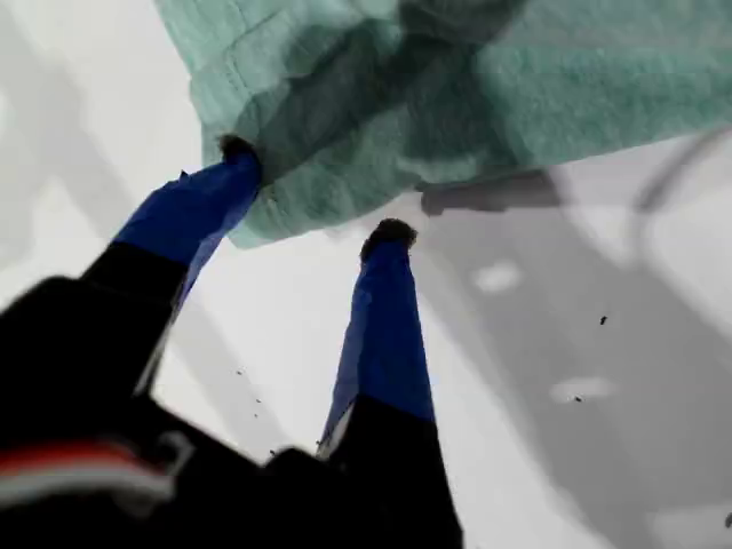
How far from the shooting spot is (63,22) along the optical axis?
185mm

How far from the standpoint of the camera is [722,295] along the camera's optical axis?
0.14 meters

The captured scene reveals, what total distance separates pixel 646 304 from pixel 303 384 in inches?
5.29

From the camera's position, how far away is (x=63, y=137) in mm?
214

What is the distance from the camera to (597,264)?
0.15 metres

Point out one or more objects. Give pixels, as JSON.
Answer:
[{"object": "tshirt", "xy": [480, 92]}]

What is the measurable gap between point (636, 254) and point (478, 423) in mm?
85

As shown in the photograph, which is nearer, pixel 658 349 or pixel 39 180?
pixel 658 349

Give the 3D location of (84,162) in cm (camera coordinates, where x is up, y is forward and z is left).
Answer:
(4.3, 21.6, 10.6)

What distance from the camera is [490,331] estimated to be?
0.17 meters

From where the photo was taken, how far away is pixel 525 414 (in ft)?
0.61

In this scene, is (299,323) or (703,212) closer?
(703,212)

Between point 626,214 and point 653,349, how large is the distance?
0.133 ft

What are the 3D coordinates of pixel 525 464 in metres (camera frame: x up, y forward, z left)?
(-0.067, 0.197, -0.057)

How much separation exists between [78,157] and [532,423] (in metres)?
0.19

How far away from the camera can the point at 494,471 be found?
20.7 cm

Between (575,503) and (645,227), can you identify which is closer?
(645,227)

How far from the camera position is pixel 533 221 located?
0.15 metres
